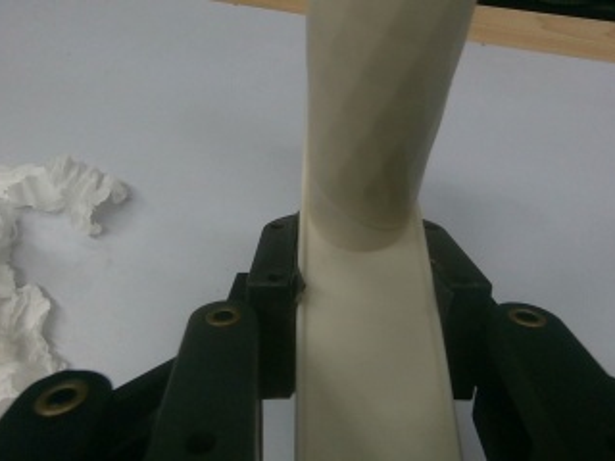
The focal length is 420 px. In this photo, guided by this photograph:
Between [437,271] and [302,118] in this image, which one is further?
[302,118]

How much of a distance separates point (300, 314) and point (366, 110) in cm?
3.9

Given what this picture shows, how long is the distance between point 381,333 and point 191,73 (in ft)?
0.873

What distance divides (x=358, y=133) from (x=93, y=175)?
0.636ft

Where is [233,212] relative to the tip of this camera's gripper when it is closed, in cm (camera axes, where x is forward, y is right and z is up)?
(9.9, -4.7, 1.6)

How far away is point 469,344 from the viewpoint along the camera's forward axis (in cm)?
7.9

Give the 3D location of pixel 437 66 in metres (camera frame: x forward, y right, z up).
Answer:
(0.062, 0.019, 0.025)

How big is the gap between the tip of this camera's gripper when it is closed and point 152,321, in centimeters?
10.5

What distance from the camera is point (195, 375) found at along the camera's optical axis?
2.37 inches

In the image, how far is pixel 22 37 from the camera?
0.338 m

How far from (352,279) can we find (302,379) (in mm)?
23

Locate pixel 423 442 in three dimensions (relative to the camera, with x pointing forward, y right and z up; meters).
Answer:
(0.064, 0.018, -0.033)

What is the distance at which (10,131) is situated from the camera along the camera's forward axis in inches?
10.36

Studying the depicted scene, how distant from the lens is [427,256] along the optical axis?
88 millimetres

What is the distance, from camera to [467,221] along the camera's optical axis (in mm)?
199

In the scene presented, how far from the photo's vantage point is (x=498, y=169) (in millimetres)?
218

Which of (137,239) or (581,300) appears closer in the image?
(581,300)

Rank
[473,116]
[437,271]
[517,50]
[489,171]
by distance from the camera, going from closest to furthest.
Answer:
[437,271] → [489,171] → [473,116] → [517,50]

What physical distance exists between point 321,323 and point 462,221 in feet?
0.464

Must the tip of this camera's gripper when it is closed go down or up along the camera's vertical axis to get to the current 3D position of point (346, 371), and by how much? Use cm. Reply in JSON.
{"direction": "down", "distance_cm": 1.8}

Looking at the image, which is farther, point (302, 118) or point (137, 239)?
point (302, 118)

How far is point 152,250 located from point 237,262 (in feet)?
0.139

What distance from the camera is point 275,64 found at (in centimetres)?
29.0

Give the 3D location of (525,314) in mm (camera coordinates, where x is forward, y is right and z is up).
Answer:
(73, 38, -15)

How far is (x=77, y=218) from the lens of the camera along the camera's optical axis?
21.1cm

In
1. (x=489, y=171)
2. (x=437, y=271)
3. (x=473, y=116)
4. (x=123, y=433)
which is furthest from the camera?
(x=473, y=116)

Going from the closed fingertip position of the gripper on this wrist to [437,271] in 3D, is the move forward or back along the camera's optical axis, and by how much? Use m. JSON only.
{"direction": "back", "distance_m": 0.027}
